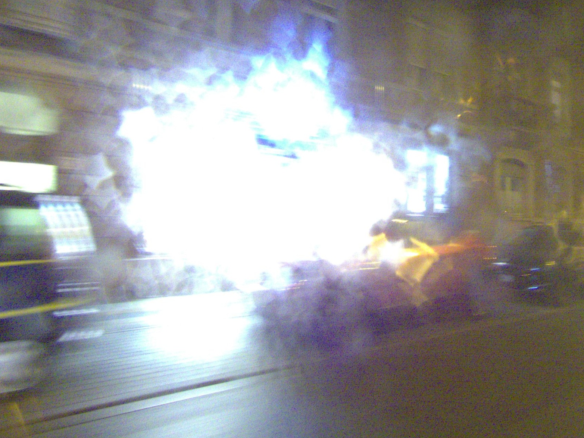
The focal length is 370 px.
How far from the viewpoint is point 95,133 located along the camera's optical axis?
659cm

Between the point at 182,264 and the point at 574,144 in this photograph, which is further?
the point at 574,144

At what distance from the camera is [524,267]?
21.9 feet

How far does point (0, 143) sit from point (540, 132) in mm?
15091

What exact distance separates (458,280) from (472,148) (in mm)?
7568

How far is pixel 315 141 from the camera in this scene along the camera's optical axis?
8735 mm

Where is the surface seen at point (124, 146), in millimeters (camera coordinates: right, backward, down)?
(-3025, -6820, -1276)

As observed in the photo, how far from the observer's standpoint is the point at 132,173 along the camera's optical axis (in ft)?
22.5

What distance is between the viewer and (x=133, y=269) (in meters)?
6.76

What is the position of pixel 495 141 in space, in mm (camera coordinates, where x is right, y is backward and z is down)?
(6895, -12167, -2522)

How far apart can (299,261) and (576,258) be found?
5881 millimetres

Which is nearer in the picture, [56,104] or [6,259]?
[6,259]

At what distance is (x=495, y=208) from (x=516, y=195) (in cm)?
198

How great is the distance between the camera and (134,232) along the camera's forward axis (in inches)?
271

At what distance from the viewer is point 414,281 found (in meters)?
4.94

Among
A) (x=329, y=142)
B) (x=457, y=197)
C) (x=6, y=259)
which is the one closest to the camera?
(x=6, y=259)

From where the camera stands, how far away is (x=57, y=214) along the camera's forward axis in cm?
331

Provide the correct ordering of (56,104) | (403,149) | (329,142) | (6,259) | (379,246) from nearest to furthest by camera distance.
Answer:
(6,259) < (379,246) < (56,104) < (329,142) < (403,149)

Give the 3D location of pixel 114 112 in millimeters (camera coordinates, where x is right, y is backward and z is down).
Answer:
(-3178, -6730, -1836)

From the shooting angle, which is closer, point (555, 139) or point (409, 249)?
point (409, 249)

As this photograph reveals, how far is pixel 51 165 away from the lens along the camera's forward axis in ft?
20.7

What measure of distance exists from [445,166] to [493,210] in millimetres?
2567

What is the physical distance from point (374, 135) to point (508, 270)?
15.2ft
